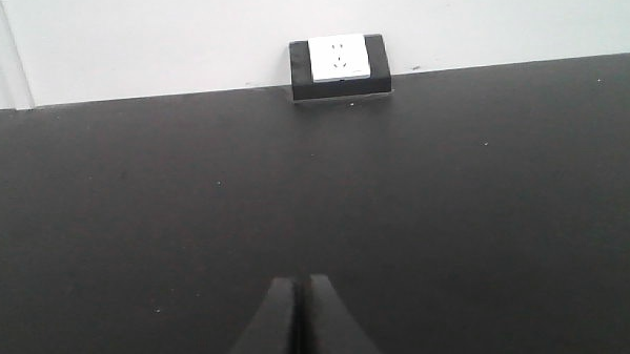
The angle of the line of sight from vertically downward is 64°.
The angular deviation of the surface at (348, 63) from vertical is 59°.
